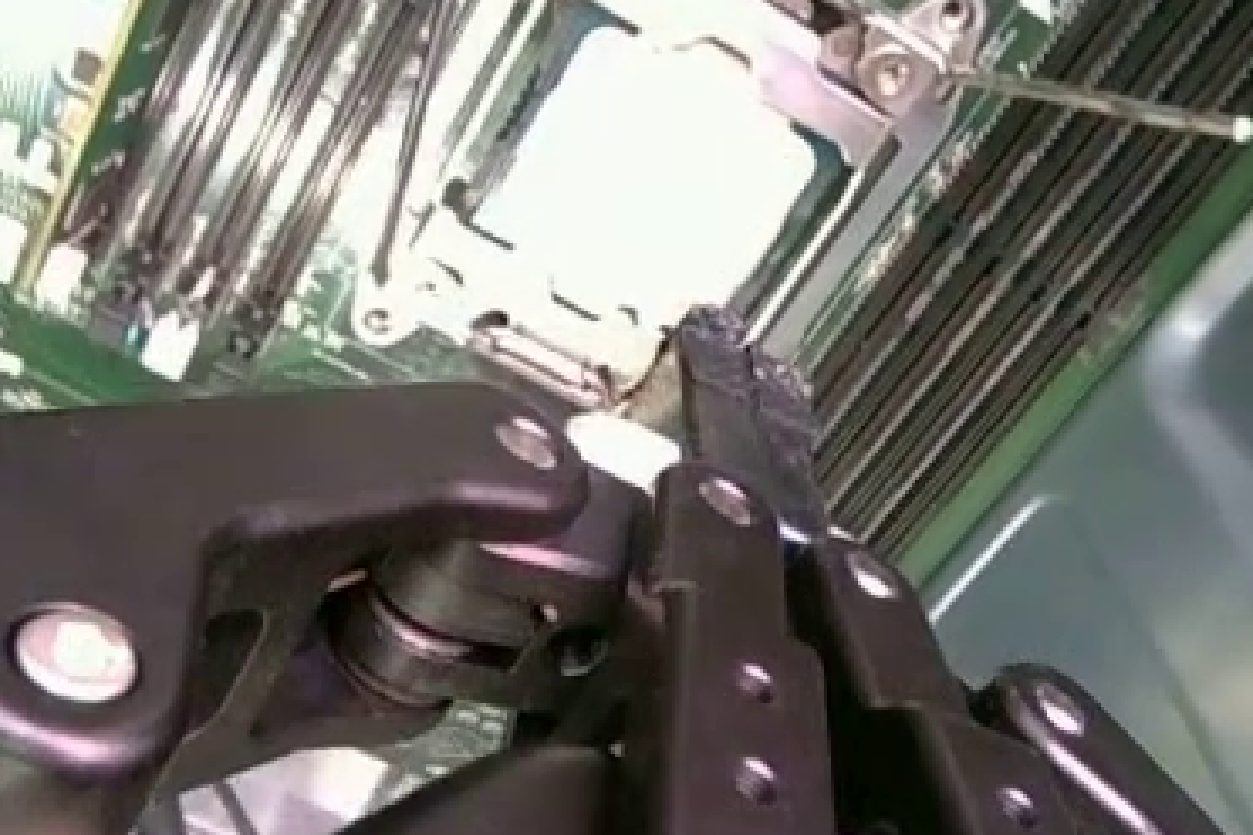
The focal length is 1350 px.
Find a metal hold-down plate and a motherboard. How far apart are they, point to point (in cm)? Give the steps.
Metal hold-down plate: pixel (670, 106), depth ≈ 21.1 cm
Motherboard: pixel (214, 49), depth ≈ 21.0 cm
Difference in the image plane ≈ 7.2 cm
Depth difference = 21.1 - 21.0 = 0.1 cm
Distance = √(difference in the image plane² + depth difference²) = √(7.2² + 0.1²) = 7.2 cm
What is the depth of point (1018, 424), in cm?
24.8
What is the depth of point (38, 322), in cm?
24.0
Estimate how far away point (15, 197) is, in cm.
22.8
